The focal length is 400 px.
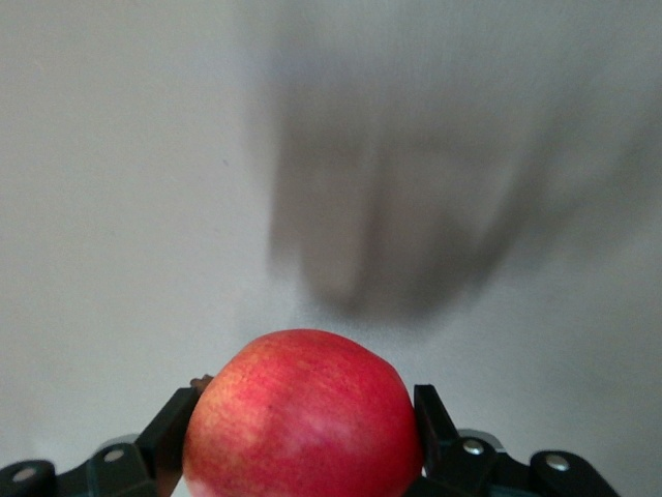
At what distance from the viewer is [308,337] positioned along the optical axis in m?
0.136

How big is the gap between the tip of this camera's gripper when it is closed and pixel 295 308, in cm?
3.8

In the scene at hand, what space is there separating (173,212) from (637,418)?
0.207 metres

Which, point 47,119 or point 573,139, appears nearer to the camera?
point 573,139

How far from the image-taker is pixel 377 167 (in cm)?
14.1

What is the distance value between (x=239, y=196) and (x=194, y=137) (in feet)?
0.091

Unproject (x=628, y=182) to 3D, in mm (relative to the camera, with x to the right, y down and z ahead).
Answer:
(92, -21, 123)

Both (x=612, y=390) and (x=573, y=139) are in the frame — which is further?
(x=612, y=390)

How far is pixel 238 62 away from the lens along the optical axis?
0.445 feet

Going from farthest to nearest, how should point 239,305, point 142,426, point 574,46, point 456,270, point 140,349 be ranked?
point 142,426, point 140,349, point 239,305, point 456,270, point 574,46

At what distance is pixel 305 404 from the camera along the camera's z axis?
0.114 metres

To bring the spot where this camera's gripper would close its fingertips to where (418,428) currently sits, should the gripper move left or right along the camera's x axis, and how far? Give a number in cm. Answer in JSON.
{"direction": "right", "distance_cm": 4.0}

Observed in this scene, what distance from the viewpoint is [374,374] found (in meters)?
0.130

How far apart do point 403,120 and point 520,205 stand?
0.161 feet

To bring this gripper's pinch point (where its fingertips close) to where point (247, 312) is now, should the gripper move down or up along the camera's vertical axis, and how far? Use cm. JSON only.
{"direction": "up", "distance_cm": 3.1}

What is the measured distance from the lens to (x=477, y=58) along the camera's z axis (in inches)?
4.66

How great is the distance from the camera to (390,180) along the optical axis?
0.468ft

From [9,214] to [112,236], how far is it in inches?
2.49

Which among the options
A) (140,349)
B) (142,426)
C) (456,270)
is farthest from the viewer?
(142,426)

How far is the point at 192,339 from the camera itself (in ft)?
0.682

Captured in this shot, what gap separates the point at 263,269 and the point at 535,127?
116mm

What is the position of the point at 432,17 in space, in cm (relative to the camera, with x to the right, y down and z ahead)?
(2.9, -6.7, 11.4)

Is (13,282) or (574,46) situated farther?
(13,282)

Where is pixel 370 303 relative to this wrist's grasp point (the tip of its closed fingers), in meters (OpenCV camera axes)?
(0.027, -0.037, 0.008)

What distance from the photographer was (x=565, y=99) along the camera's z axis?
0.117 meters

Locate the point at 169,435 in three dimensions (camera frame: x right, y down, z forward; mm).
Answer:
(-50, 57, 121)

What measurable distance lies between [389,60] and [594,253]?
0.094 m
